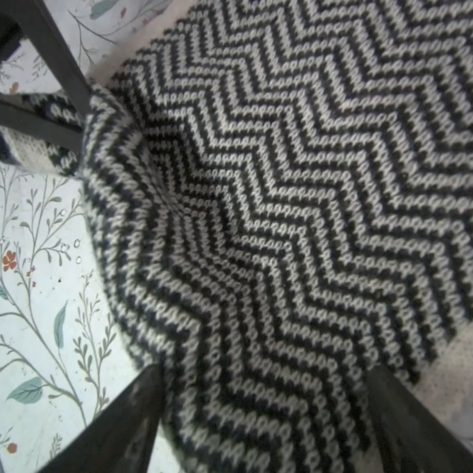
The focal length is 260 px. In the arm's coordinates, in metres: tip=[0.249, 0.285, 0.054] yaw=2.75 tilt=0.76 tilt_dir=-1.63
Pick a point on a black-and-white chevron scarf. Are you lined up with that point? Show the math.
Black-and-white chevron scarf: at (333, 164)
Where the gripper would land if lowered vertically: (275, 375)
Gap right in the image ≈ 0.026 m
Gap up in the image ≈ 0.086 m
Image right, in the arm's axes = (cos(yaw), sin(yaw)) = (cos(2.75), sin(2.75)) = (-0.924, 0.382)
Image up, in the arm's axes = (-sin(yaw), cos(yaw)) = (-0.382, -0.924)
Move = gap right · image right + gap up · image up = 0.026 · (-0.924, 0.382) + 0.086 · (-0.382, -0.924) = (-0.057, -0.070) m
Target = tip + move = (0.249, 0.285) + (-0.057, -0.070) = (0.192, 0.215) m
Length of the move = √((-0.057)² + (-0.070)²) = 0.090 m
Lined up (within 0.02 m)? 0.090 ≥ 0.02, so no
